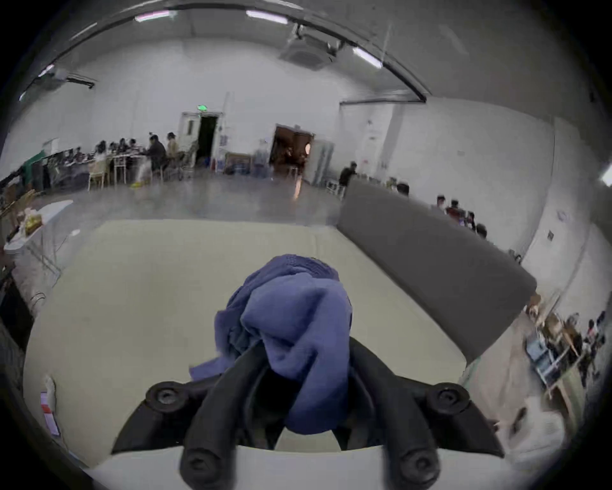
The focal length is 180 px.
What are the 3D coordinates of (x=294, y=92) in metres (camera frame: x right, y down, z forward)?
(-0.437, -5.703, 5.221)

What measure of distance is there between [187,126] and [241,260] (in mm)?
6613

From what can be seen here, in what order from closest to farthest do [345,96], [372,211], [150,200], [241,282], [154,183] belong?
[241,282] → [372,211] → [150,200] → [154,183] → [345,96]

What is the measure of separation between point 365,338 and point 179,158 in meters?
5.293

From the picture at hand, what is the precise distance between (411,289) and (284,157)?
290.88 inches

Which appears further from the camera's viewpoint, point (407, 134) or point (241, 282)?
point (407, 134)

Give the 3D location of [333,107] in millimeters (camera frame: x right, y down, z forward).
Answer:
(1102, -5677, 6015)

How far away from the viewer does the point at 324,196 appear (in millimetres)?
5426

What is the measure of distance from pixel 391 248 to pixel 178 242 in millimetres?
1291

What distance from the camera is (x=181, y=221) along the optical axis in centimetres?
108.2

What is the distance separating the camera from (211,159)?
549.3 cm

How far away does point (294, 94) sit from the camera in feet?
17.220

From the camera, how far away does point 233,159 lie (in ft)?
17.733

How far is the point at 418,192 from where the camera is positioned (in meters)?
6.148

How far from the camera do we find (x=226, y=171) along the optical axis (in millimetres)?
5496

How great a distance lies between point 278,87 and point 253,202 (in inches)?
200.01

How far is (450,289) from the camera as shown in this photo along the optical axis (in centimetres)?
69.9

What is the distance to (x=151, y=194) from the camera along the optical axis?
2645 millimetres

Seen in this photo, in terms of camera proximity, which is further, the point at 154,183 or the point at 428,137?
the point at 428,137

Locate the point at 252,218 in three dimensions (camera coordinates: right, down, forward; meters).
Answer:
(-0.846, -0.427, 2.741)

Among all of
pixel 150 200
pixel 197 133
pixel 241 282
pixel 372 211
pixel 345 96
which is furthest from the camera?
pixel 345 96

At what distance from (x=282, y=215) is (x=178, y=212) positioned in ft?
5.726

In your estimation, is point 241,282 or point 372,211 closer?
point 241,282
